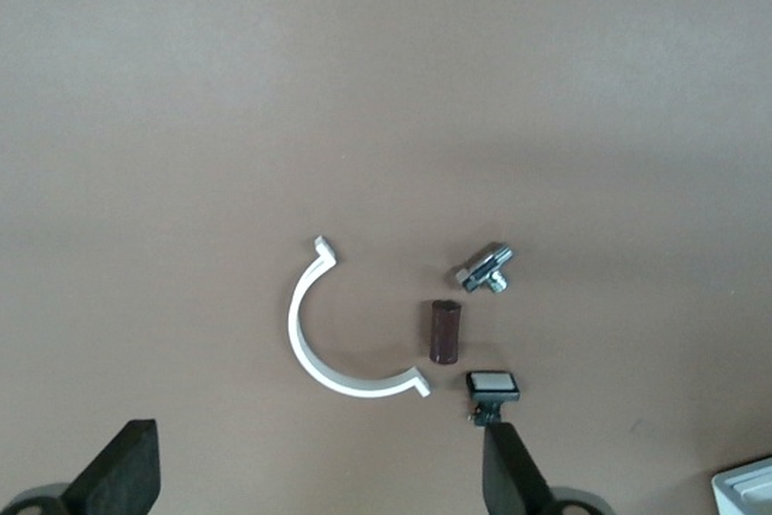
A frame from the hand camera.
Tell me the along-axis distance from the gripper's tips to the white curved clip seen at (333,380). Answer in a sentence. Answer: Moving straight along its axis, the tool tip reaches the level of the white curved clip seen at (333,380) after 40.5 cm.
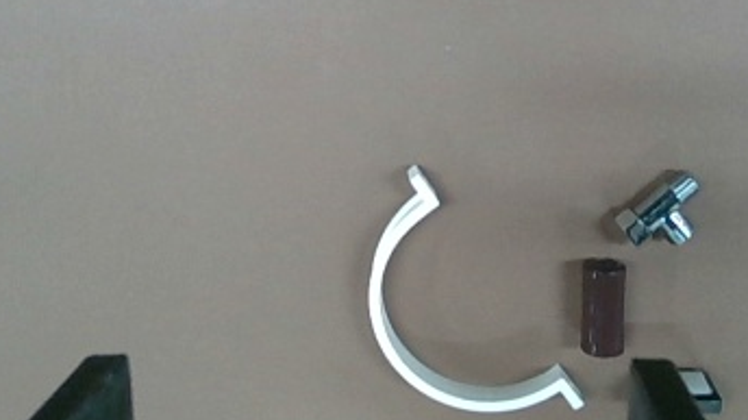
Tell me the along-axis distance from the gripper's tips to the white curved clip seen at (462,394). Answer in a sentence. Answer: Moving straight along its axis, the tool tip reaches the level of the white curved clip seen at (462,394) after 40.1 cm.
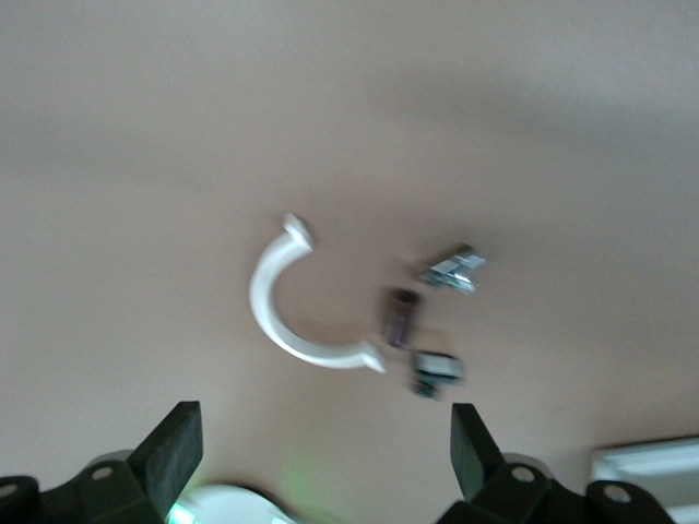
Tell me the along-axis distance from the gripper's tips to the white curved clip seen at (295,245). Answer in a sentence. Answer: Moving straight along its axis, the tool tip reaches the level of the white curved clip seen at (295,245) after 26.0 cm.
